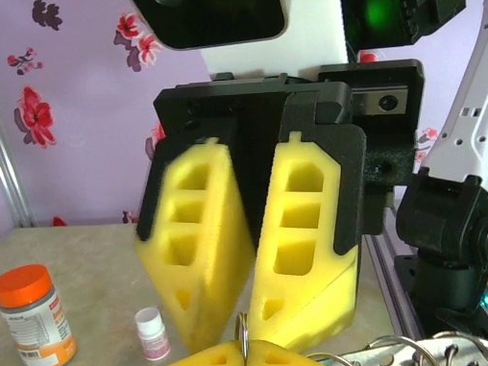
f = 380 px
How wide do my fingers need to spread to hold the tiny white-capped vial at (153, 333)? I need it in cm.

My estimate is 2.7cm.

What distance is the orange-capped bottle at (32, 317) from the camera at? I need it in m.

Close to 0.368m.

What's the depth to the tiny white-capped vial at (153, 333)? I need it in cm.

It's 38.9cm away.

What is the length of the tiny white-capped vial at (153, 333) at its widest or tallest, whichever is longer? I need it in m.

I make the tiny white-capped vial at (153, 333) about 0.056m.

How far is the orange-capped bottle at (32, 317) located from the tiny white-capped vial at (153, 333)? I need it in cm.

Around 11.8cm, point to point.

